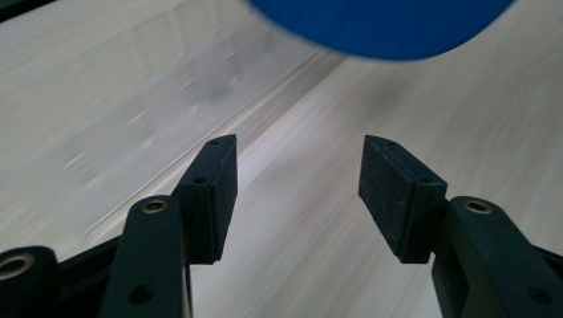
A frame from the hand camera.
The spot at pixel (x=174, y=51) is 0.04 metres above the tabletop.
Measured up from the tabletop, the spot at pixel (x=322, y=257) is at 0.00 metres.
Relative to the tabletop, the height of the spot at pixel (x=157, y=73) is 0.03 metres.
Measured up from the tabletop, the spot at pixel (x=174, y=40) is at 0.05 metres.
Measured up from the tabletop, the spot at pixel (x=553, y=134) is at 0.00 metres.
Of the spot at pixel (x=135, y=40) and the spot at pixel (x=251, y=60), the spot at pixel (x=135, y=40) is higher.
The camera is 0.17 metres above the tabletop.
